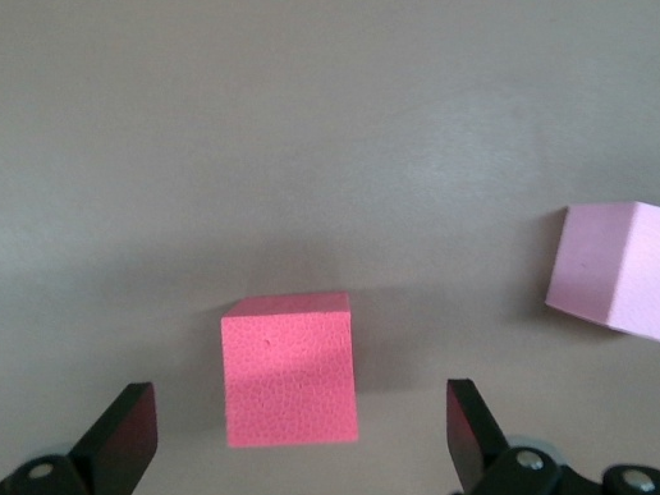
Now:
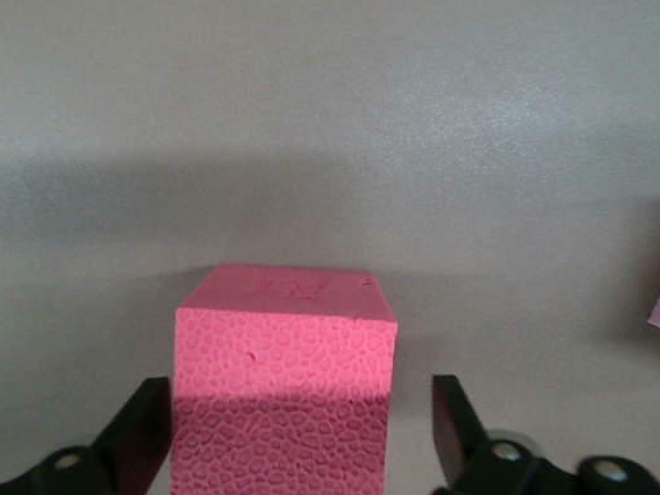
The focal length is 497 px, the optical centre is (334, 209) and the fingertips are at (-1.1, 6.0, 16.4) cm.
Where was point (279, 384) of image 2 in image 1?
[285, 357]
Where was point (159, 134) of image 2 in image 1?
[197, 217]
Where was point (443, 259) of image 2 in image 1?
[393, 276]
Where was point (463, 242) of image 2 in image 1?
[405, 263]
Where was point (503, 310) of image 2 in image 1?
[440, 307]
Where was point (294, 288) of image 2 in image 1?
[292, 303]
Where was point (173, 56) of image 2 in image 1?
[201, 166]
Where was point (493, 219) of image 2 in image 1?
[423, 245]
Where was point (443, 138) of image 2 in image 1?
[382, 196]
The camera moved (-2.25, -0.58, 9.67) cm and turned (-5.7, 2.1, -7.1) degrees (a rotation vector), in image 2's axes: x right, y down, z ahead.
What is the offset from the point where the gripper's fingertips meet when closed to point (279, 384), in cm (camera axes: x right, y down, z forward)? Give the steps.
Match in image 1: (285, 357)
Lens distortion: small
Corrected for the turn = (285, 357) rotated by (5.7, -2.1, 7.1) degrees = (253, 297)
Disparity in y = 297 - 384 = -87 px
Pixels from centre = 297 - 209 = 88 px
Depth = (focal length * move down - pixels from centre * move ahead) / disparity = (497 * (-0.58) - 88 * 9.67) / (-87) = (-288.26 - 850.96) / (-87) = -1139.22 / (-87) = 13.1 cm
Right of the camera = (x - centre x) * depth / focal length = (279 - 334) * 13.1 / 497 = -1.4 cm
Down from the camera = (y - centre y) * depth / focal length = (384 - 209) * 13.1 / 497 = 4.6 cm
From the fingertips = (right, down, depth) - fingertips = (-1.4, 4.6, 13.1) - (-1.1, 6.0, 16.4) = (-0.3, -1.4, -3.3) cm
Between the fingers? maybe
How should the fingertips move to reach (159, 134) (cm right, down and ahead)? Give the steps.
Match in image 1: (197, 217)
Lens distortion: small
Corrected for the turn = (197, 217) rotated by (5.7, -2.1, 7.1) degrees = (180, 149)
Disparity in x = 180 - 159 = 21 px
Pixels from centre = 180 - 334 = -154 px
Depth = (focal length * move right - pixels from centre * move ahead) / disparity = (497 * (-2.25) - (-154) * 9.67) / 21 = (-1118.25 - (-1489.18)) / 21 = 370.93 / 21 = 17.7 cm
Right of the camera = (x - centre x) * depth / focal length = (159 - 334) * 17.7 / 497 = -6.2 cm
Down from the camera = (y - centre y) * depth / focal length = (134 - 209) * 17.7 / 497 = -2.7 cm
From the fingertips = (right, down, depth) - fingertips = (-6.2, -2.7, 17.7) - (-1.1, 6.0, 16.4) = (-5.1, -8.7, 1.3) cm
Between the fingers? no
